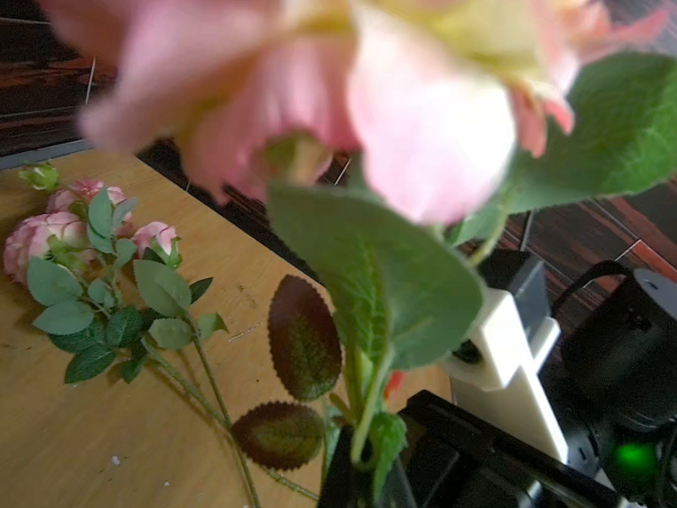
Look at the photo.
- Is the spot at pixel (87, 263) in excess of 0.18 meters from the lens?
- Yes.
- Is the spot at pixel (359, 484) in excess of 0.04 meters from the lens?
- Yes.
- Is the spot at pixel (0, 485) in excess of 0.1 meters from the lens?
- Yes.
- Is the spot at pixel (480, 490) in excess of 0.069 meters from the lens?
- Yes.
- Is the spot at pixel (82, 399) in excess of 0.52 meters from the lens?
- No.
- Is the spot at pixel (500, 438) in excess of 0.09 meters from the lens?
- Yes.
